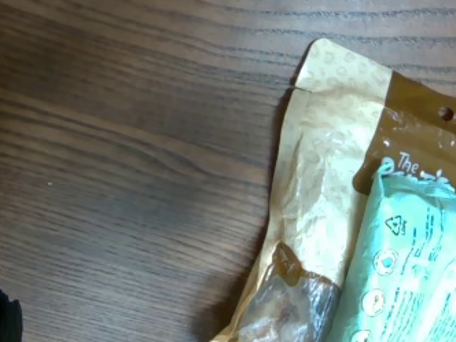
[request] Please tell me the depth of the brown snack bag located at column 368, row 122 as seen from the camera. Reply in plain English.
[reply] Close to 21.4 centimetres.
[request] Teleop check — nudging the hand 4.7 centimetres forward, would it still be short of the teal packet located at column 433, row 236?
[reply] yes
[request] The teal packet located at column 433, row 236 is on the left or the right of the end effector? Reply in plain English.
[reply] Confirmed: right.
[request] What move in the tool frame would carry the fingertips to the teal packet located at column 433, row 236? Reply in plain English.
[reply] Go 9.6 centimetres to the right, 5.2 centimetres down and 9.7 centimetres forward.
